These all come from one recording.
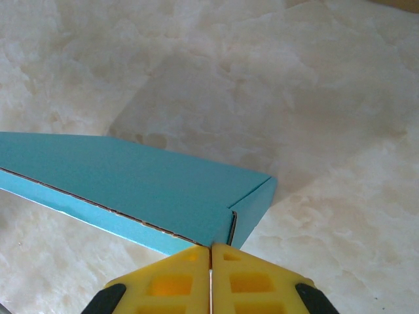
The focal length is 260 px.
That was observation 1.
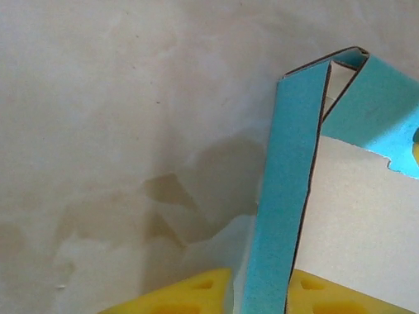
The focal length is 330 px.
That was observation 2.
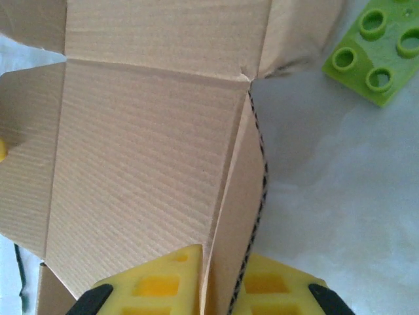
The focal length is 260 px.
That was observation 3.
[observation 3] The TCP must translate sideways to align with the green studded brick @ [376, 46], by 7 centimeters to the right.
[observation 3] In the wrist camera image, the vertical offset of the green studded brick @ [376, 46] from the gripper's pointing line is 7 centimeters up.
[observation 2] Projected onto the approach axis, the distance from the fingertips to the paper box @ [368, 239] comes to 4 centimeters.
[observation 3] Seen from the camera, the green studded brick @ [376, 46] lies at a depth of 10 centimeters.
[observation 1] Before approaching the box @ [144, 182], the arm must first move 3 centimeters to the left and 0 centimeters up.
